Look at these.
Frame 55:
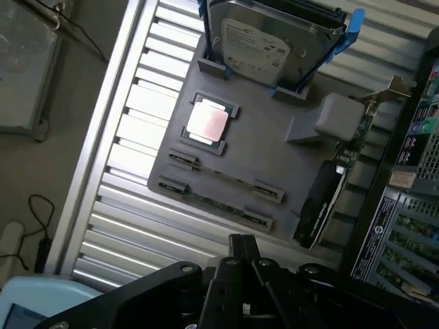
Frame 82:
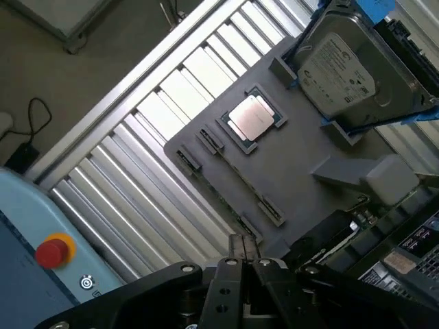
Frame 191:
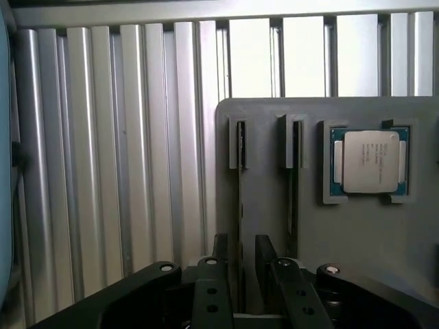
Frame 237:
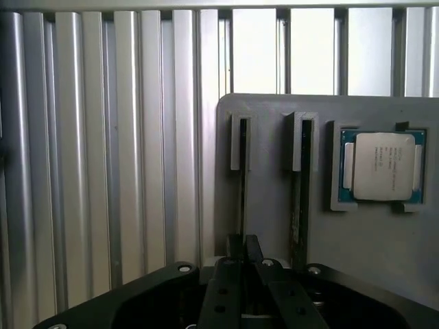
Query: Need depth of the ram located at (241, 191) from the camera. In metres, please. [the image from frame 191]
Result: 0.198
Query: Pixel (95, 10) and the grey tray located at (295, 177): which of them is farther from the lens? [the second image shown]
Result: pixel (95, 10)
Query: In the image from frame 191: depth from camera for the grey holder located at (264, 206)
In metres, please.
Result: 0.198
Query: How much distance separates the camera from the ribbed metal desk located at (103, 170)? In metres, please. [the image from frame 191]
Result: 0.206
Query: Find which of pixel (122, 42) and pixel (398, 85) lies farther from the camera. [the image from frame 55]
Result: pixel (122, 42)
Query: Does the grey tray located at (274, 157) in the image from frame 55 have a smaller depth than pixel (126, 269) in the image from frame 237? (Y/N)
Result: N.
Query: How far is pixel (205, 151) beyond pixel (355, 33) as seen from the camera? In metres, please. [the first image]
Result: 0.164
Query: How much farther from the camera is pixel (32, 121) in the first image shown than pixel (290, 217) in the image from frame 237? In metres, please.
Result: 0.897
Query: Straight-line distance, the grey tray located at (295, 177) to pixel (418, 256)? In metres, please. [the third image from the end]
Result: 0.150
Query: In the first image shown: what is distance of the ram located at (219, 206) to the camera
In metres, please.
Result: 0.340
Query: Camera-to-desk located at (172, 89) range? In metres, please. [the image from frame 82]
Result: 0.333
